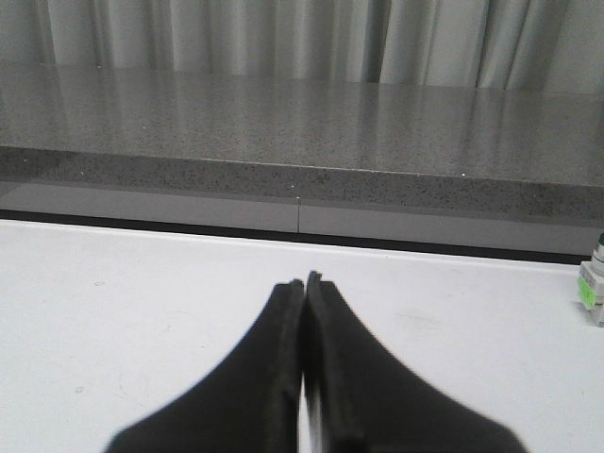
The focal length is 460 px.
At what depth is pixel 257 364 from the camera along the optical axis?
8.1cm

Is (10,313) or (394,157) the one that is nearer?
(10,313)

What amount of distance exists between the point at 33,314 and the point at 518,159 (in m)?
0.54

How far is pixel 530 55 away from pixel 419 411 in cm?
115.2

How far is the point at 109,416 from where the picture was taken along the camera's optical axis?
0.32 metres

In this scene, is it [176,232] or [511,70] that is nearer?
[176,232]

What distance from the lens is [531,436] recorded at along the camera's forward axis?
31.3cm

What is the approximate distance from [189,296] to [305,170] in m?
0.18

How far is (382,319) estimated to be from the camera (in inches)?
16.60

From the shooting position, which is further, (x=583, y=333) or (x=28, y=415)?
(x=583, y=333)

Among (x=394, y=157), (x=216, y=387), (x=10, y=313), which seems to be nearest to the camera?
(x=216, y=387)

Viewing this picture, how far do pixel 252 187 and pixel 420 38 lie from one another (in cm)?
73.2

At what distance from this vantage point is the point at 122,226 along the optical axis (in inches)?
22.56

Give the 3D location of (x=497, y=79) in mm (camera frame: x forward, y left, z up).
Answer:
(1058, -443, 285)

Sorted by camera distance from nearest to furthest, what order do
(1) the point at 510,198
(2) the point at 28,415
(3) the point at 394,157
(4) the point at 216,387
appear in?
(4) the point at 216,387 → (2) the point at 28,415 → (1) the point at 510,198 → (3) the point at 394,157

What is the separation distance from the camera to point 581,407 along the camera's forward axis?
0.34 metres

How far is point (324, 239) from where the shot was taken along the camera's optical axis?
0.56 m

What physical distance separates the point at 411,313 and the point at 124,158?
1.158ft

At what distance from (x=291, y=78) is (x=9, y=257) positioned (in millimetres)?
756

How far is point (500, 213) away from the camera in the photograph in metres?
0.51

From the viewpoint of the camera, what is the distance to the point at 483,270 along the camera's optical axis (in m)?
0.51

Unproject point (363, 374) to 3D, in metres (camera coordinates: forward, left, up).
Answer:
(0.076, -0.010, -0.028)

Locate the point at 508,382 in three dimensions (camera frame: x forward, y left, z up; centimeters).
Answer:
(35.7, -15.7, -13.5)
